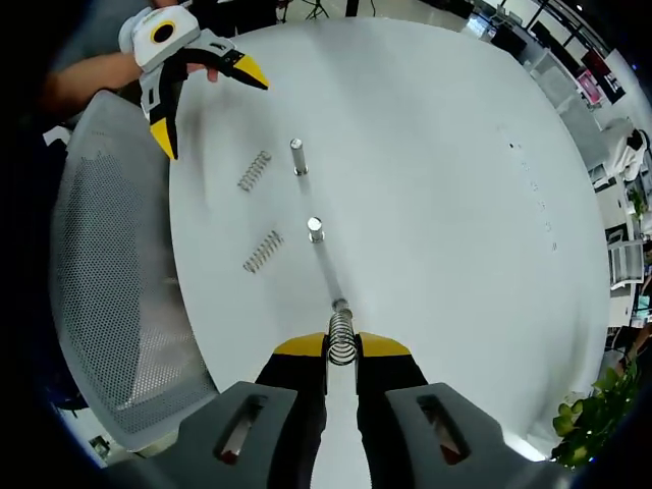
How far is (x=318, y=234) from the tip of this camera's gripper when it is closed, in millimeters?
100

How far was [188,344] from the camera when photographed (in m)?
0.201

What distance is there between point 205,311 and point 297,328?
11.1 cm

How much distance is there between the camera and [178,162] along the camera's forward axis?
23.7 cm

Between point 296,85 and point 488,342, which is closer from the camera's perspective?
point 488,342

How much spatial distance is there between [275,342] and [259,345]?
0.063 feet

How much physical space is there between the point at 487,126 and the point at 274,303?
1.497 feet

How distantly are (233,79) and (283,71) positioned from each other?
0.091m

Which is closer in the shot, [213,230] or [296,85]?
[213,230]

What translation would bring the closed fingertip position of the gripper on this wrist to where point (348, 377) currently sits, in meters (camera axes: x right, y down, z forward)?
(0.012, 0.087, 0.077)

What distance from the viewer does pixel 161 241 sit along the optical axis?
0.230 meters

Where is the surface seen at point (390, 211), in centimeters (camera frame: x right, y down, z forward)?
(6.4, -3.5, 24.0)

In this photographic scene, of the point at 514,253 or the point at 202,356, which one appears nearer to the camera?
the point at 202,356

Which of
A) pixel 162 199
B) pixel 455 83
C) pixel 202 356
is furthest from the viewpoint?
pixel 455 83

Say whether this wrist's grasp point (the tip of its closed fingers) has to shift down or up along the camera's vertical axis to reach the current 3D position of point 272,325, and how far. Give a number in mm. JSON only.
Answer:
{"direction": "down", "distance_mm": 26}

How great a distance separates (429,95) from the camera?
28.7cm

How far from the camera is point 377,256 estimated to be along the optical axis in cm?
22.9

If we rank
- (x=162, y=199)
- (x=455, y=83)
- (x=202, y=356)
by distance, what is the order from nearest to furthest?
(x=202, y=356), (x=162, y=199), (x=455, y=83)

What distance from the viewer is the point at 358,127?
25.9cm

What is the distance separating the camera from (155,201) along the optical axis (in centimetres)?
23.1

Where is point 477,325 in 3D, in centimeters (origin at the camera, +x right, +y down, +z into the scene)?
(18.6, 10.9, 22.1)

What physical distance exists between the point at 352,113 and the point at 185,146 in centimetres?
25.1

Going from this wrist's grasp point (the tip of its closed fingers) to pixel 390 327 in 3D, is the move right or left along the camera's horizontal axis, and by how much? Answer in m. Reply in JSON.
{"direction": "right", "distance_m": 0.057}

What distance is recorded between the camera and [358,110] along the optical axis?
0.266m

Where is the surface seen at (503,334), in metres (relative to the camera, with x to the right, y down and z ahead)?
(0.247, 0.135, 0.220)

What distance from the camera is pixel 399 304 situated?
0.725 ft

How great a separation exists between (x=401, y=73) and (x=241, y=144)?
12.16 inches
